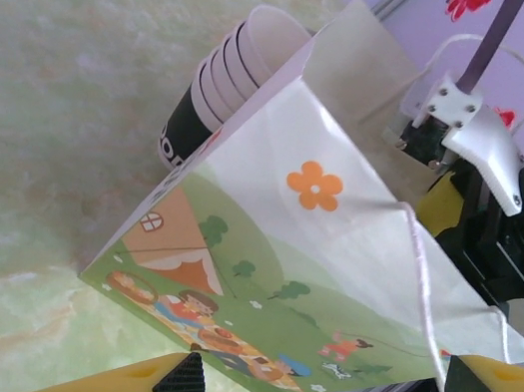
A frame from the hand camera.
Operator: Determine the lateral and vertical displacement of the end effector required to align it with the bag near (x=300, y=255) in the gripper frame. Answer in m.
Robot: 0.01 to the left and 0.04 down
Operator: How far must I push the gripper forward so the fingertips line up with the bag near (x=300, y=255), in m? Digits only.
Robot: 0.09
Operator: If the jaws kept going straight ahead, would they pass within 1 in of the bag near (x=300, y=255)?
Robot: nope
